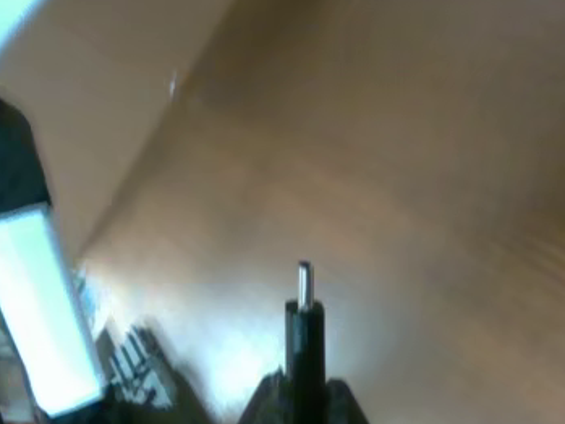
### What depth does the camera see the spot at <298, 112> at (centimeters)? Roughly is fine.
71 cm

### Find the distance between the spot at <363, 275> and the camera. Use centimeters. Roughly is fine.
51 cm

### How do the spot at <300, 33> and the spot at <335, 96> compare, which is closer to the camera?
The spot at <335, 96>

### Distance from camera: which is greater, the spot at <233, 156> or the spot at <507, 233>?
The spot at <233, 156>

### How far back from the lens is the spot at <423, 293> (centimeters)? Roughly is fine.
46 cm

